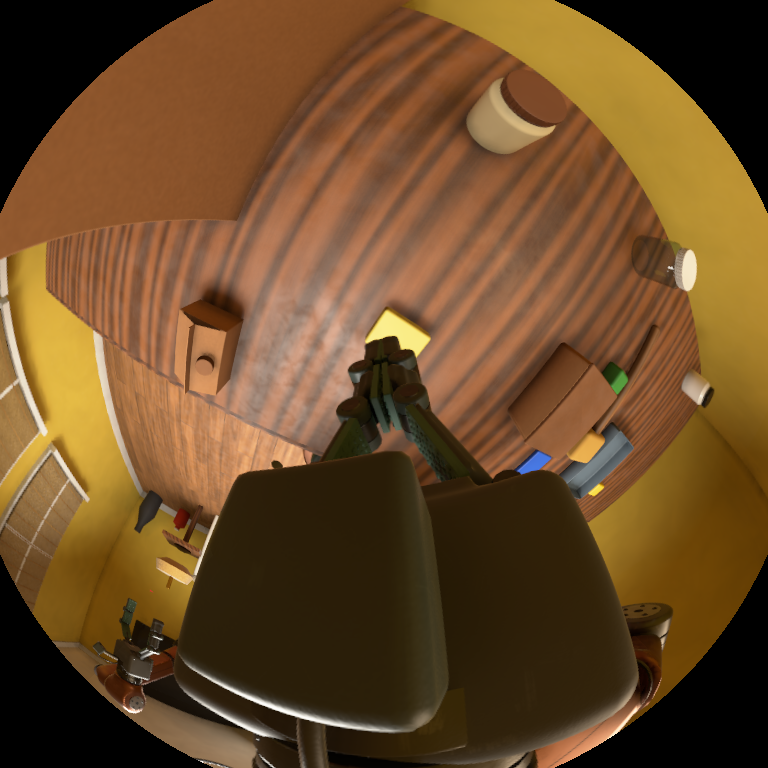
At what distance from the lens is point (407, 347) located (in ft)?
1.207

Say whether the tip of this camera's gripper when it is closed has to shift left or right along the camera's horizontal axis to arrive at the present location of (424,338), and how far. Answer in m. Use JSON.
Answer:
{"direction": "right", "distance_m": 0.058}

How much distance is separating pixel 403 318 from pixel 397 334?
2.5 cm

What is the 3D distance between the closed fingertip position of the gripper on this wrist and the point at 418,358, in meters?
0.241

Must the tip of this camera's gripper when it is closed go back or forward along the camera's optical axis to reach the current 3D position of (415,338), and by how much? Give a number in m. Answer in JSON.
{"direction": "forward", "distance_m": 0.189}

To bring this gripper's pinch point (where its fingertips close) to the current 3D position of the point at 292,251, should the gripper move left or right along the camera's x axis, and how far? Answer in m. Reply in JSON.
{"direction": "left", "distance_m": 0.132}

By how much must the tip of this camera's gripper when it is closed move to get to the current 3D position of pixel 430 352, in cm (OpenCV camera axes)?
(7.3, -3.7, 22.8)

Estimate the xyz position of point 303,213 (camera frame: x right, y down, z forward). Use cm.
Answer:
(-11.2, -23.7, 28.4)

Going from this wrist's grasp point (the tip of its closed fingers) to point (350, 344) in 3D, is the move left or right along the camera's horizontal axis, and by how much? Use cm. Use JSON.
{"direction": "left", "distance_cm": 5.4}

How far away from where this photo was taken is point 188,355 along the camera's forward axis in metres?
0.302

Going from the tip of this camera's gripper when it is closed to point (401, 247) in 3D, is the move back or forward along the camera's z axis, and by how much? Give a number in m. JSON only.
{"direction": "forward", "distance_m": 0.143}

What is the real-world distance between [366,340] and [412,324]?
2.76 inches

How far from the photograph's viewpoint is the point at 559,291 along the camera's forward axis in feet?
1.104

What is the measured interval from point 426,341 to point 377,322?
77 mm

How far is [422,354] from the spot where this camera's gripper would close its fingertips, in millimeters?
240

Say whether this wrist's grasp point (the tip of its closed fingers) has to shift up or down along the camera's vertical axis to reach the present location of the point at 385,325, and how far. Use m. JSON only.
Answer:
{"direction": "up", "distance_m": 0.069}

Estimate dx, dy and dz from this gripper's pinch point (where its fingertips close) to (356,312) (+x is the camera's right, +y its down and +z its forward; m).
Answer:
(-0.042, -0.092, 0.193)

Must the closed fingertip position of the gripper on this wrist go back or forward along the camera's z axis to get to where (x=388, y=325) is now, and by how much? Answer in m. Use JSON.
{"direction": "forward", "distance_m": 0.178}

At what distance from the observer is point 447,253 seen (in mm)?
318

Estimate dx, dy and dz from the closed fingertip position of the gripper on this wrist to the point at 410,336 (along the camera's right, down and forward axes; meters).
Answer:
(0.037, -0.055, 0.187)
